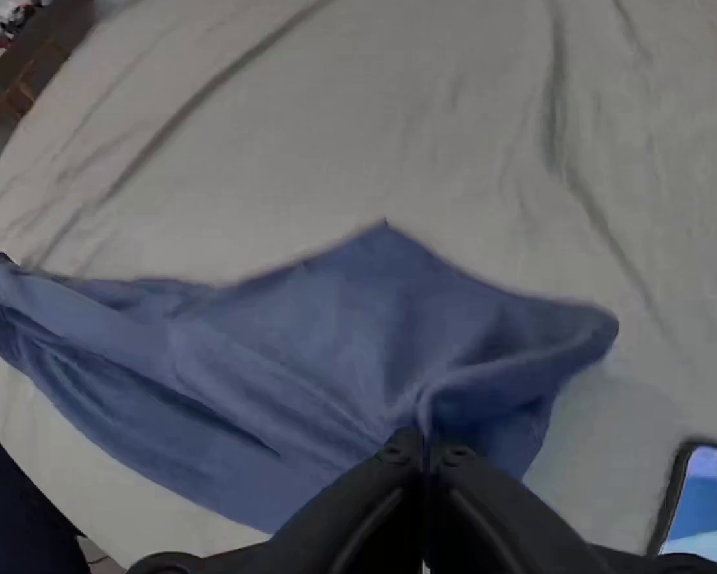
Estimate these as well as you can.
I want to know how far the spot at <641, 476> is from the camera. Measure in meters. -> Close to 0.15 m.
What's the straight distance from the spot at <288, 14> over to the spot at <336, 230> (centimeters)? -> Roughly 40 cm.
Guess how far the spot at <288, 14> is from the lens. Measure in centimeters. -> I'd estimate 44 cm.
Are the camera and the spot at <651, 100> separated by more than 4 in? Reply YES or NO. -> YES.
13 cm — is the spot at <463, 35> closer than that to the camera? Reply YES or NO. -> NO.
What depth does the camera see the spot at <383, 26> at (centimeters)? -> The spot at <383, 26> sits about 37 cm away.
